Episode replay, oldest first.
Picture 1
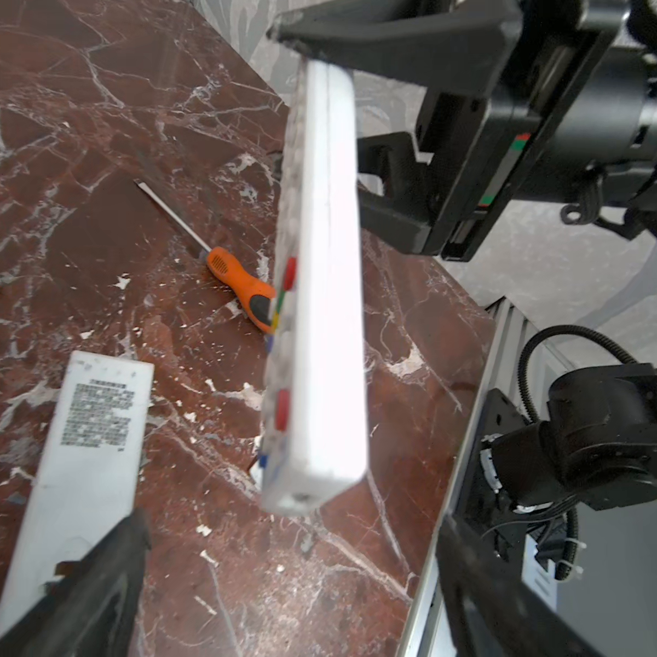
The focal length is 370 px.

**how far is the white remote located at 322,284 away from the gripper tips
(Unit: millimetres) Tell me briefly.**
62 mm in a straight line.

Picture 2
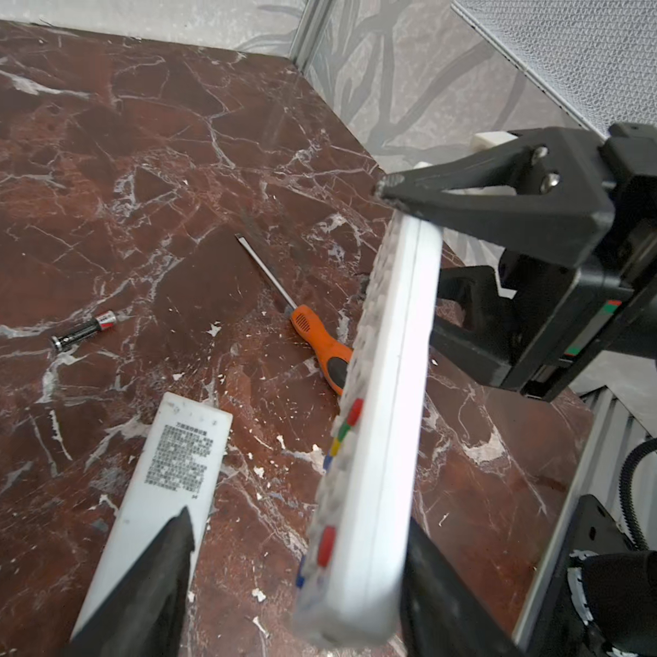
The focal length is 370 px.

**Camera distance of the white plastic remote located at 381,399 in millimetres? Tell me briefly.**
96 mm or so.

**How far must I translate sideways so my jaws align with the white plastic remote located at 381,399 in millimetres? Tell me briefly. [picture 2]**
About 25 mm to the right.

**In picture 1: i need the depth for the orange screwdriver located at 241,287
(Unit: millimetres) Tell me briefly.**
I'd estimate 315 mm.

